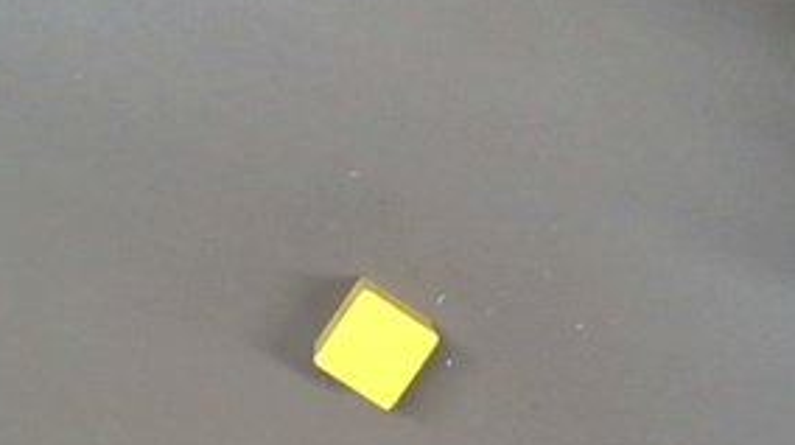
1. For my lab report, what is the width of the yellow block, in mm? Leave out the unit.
54
